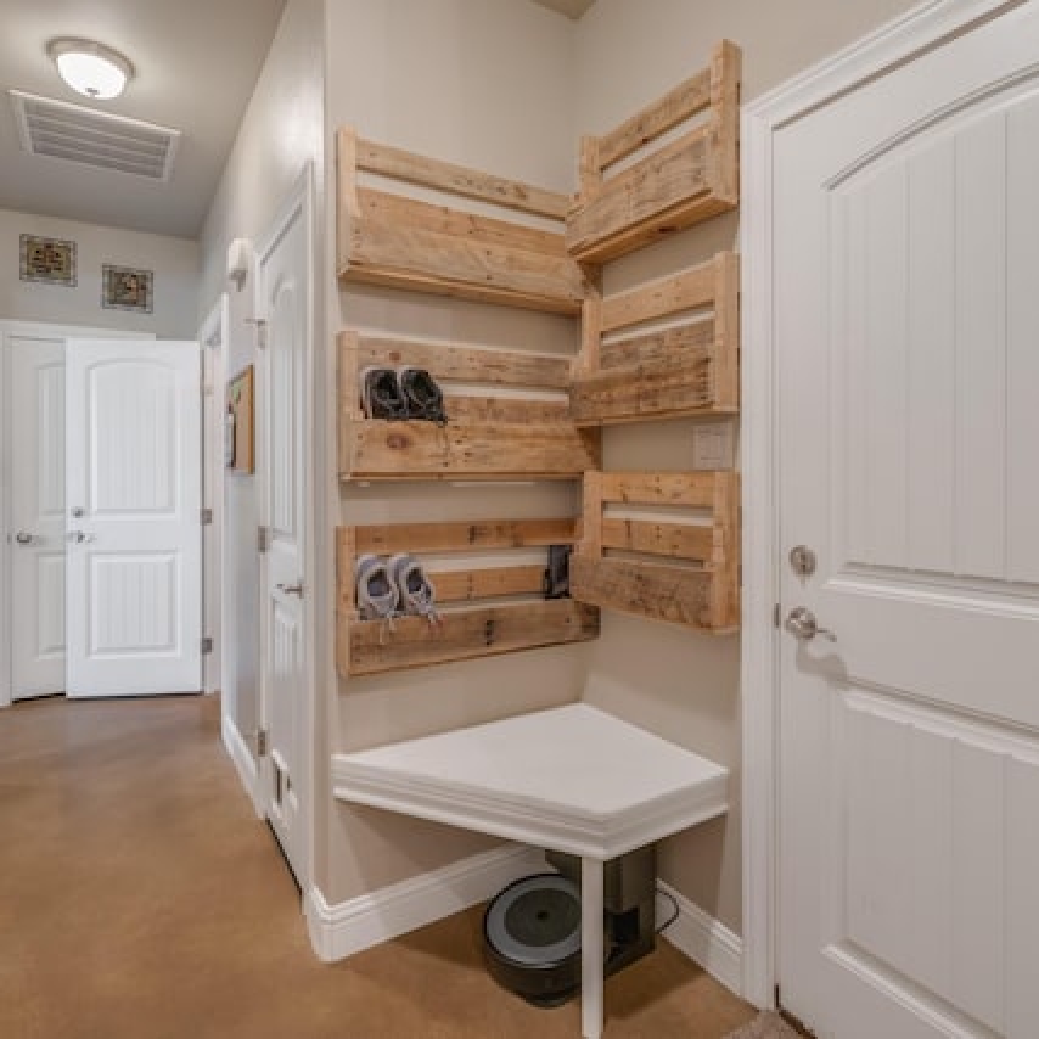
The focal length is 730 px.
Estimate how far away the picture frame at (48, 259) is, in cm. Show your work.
Edges: (18, 259), (77, 259)
Actual size ~ 32.0 cm
Size in the image = 77 - 18 = 59 px
Depth = focal length * actual size / size in the image = 730 * 32.0 / 59 = 395.9 cm
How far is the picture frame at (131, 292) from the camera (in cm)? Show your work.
Edges: (102, 289), (154, 289)
Actual size ~ 29.4 cm
Size in the image = 154 - 102 = 52 px
Depth = focal length * actual size / size in the image = 730 * 29.4 / 52 = 412.7 cm
